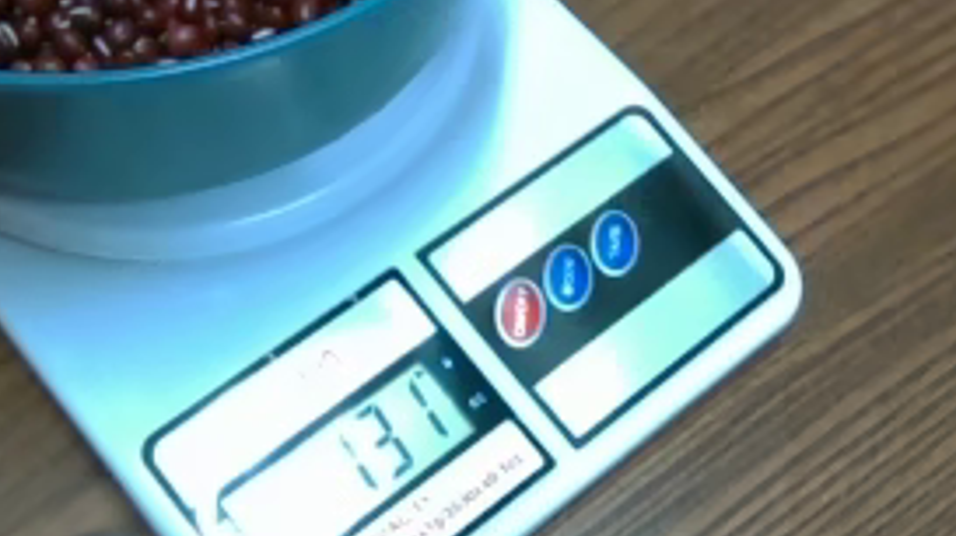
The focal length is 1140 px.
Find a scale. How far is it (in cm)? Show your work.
Pixel: (365, 345)
Edges: (78, 425), (590, 33)
Apparent size = sqrt((590 - 78)**2 + (425 - 33)**2) = 645 px
Real size ~ 15.0 cm
Distance from the camera = focal length * real size / apparent size = 1140 * 15.0 / 645 = 26.5 cm
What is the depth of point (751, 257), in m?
0.262
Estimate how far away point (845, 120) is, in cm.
29.7
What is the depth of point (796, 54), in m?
0.304
